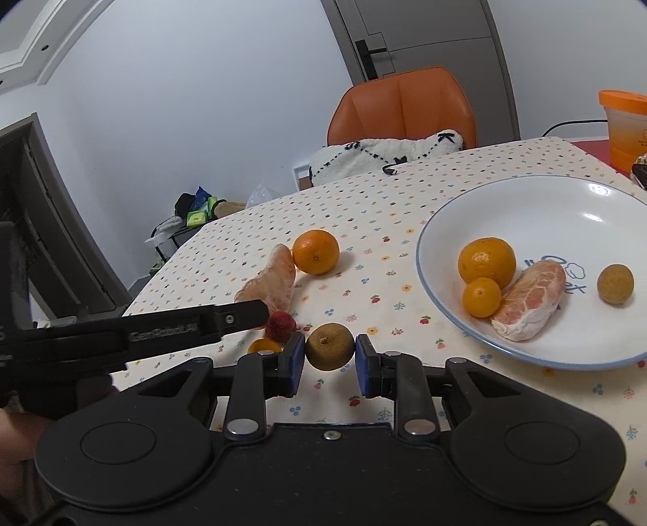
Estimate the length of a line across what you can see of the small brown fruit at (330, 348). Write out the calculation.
Actual span ≈ 2.2 cm
Endpoints: (330, 323), (330, 370)
Span in pixels = 370 - 323 = 47 px
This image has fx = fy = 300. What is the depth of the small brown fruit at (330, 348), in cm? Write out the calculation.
Depth = focal length × actual span / span in pixels = 300 × 2.2 / 47 = 14.0 cm
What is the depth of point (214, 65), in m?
1.408
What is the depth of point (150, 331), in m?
0.112
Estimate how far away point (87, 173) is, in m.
1.867
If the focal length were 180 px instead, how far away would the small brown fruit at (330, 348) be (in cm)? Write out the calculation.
Depth = focal length × actual span / span in pixels = 180 × 2.2 / 47 = 8.4 cm
